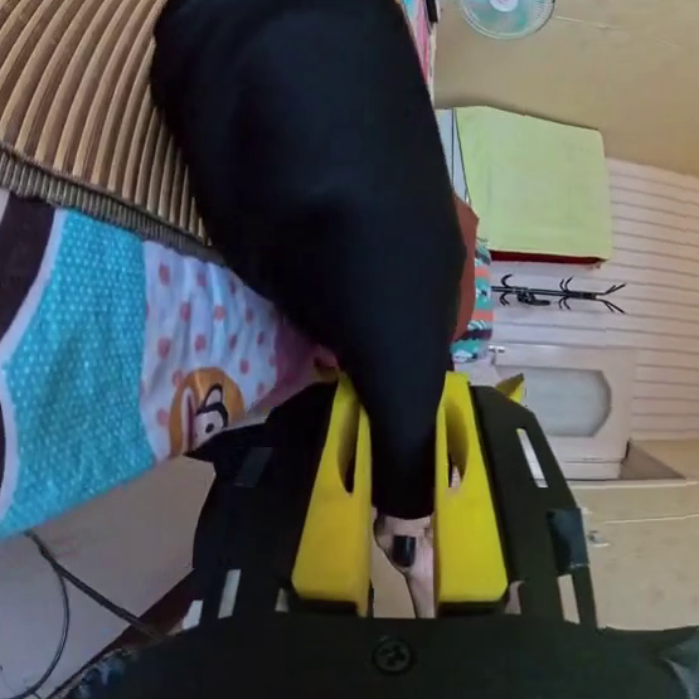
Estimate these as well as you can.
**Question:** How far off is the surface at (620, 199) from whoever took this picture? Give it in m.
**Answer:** 1.86 meters.

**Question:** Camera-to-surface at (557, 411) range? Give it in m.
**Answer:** 2.05 meters.

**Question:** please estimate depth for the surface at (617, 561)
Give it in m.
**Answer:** 0.79 meters.

